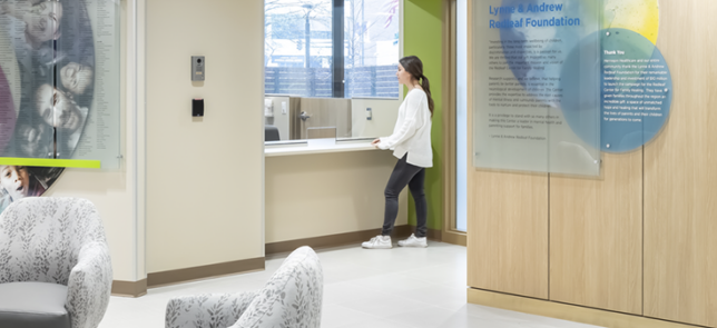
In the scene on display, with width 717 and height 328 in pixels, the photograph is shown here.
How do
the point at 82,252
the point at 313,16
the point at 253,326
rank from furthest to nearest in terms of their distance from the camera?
the point at 313,16
the point at 82,252
the point at 253,326

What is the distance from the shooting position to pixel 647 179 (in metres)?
5.26

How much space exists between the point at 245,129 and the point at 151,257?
1146mm

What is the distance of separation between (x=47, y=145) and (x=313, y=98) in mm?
2578

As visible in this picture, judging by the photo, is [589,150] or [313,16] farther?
[313,16]

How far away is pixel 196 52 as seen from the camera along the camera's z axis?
6767mm

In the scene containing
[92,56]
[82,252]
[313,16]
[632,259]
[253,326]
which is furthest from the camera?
[313,16]

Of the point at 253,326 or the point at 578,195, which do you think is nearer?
the point at 253,326

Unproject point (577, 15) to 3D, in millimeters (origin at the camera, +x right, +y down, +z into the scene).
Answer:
(1254, -854, 5461)

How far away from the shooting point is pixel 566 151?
220 inches

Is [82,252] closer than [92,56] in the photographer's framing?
Yes

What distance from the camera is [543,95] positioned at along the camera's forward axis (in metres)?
5.66

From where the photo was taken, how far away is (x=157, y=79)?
6574 mm

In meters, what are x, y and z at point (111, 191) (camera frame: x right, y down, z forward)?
(-1.64, 0.19, 6.50)

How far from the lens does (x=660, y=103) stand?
5.18 m

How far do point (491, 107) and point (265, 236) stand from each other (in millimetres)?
2727

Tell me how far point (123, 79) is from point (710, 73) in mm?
3697

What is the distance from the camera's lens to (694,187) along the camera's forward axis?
5082mm

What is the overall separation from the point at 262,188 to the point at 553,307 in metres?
2.52

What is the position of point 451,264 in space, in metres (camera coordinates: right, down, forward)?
(0.73, 0.79, 7.52)

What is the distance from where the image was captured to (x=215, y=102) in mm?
6910

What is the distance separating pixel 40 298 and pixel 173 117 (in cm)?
257

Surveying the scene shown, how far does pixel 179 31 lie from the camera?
262 inches
